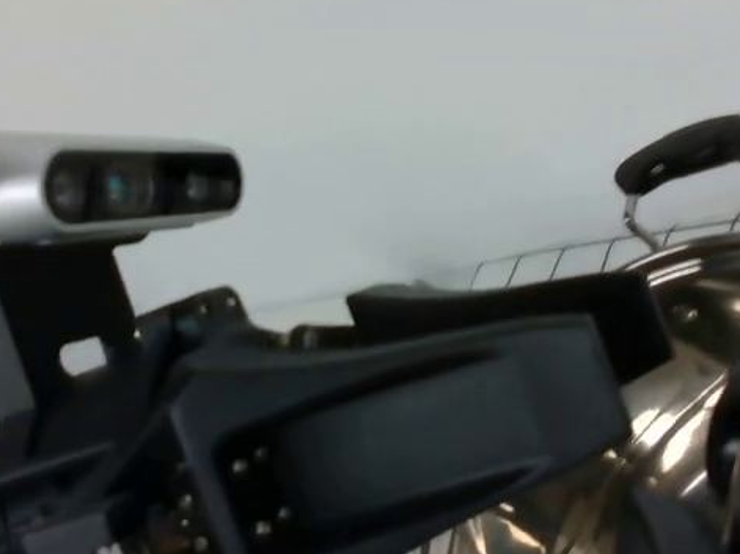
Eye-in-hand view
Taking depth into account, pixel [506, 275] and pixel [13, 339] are 53 centimeters apart.
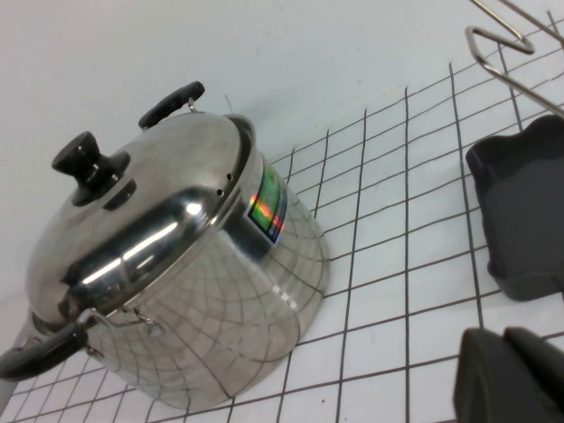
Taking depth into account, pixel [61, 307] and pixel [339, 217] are 25 centimeters apart.
